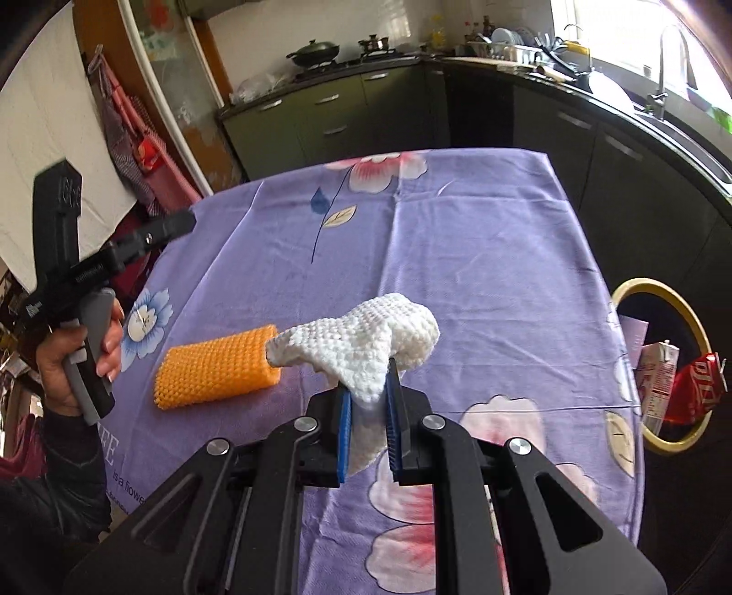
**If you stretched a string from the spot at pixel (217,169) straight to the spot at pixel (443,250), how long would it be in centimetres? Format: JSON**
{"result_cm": 146.1}

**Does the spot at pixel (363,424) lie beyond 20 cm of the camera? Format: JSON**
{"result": false}

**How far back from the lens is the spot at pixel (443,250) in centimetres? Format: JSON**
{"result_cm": 26.7}

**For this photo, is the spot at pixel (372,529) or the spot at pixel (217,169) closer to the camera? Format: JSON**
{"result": "spot at pixel (372,529)"}

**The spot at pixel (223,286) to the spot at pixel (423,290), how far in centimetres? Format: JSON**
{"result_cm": 22.9}

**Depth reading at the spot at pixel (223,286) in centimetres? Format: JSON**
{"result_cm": 30.8}

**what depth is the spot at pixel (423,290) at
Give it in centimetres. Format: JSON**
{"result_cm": 24.3}

